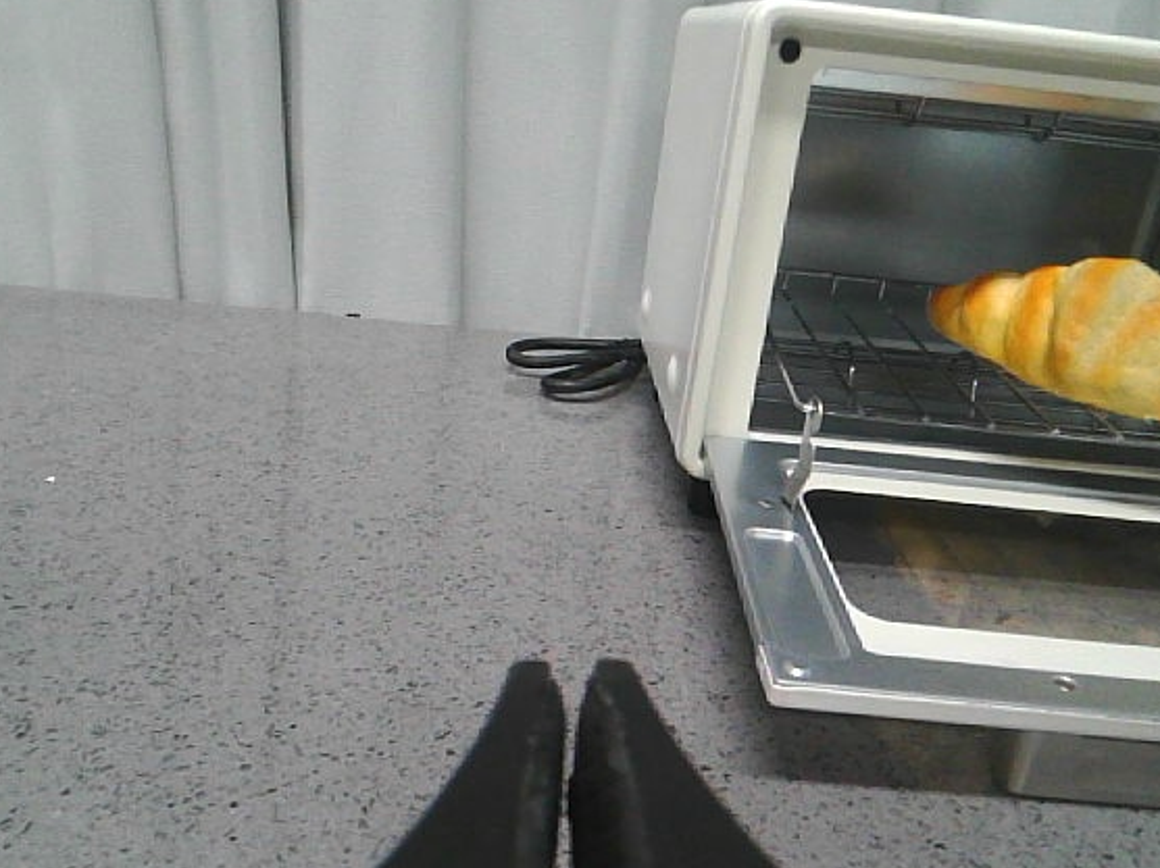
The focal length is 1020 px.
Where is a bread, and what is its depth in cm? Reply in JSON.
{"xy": [1104, 334], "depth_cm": 37.7}
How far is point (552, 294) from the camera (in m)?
0.69
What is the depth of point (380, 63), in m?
0.62
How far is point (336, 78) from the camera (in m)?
0.62
